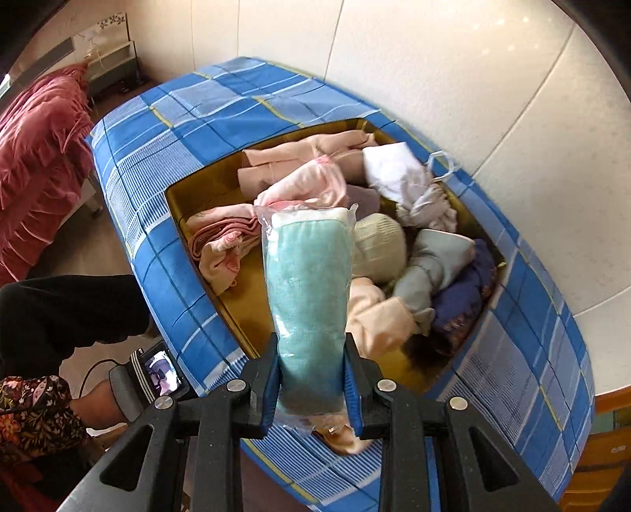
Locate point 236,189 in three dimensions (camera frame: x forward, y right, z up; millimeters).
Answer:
(258, -85, 94)

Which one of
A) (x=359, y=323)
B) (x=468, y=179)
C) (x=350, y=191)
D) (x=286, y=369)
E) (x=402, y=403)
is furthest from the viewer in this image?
(x=468, y=179)

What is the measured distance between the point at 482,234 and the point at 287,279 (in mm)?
249

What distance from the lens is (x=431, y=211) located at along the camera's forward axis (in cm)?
22.3

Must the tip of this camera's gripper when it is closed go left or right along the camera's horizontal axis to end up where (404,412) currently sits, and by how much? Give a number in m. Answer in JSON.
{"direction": "right", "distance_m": 0.028}

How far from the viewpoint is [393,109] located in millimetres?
359

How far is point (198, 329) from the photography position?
21.1 cm

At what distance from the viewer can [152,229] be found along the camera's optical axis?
0.24 metres

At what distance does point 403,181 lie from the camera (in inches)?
8.53

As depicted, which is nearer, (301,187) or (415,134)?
(301,187)

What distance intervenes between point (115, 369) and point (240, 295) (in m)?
0.21

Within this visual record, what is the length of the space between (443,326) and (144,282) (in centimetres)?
31.0

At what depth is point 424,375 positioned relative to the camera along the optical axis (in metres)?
0.20

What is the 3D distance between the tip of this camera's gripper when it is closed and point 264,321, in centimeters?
10.2

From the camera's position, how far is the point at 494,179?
0.30 metres

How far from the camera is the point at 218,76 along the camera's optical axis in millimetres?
400

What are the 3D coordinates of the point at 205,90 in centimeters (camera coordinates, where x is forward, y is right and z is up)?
(36.8, -22.1, 37.9)

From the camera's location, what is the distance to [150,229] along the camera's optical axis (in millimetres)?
240

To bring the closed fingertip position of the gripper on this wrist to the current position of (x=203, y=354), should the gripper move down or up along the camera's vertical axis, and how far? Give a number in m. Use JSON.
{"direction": "down", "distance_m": 0.043}

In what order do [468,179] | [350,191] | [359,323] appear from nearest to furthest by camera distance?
[359,323]
[350,191]
[468,179]

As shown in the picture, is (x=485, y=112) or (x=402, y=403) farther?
(x=485, y=112)

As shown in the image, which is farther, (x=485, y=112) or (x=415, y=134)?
(x=415, y=134)

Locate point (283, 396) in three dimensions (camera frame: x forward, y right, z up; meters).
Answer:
(0.102, -0.013, -0.059)

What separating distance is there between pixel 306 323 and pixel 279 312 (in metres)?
0.01

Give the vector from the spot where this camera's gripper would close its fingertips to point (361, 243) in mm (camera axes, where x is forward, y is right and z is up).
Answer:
(67, 41, 59)

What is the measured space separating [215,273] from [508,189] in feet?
1.49

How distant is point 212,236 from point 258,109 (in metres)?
0.28
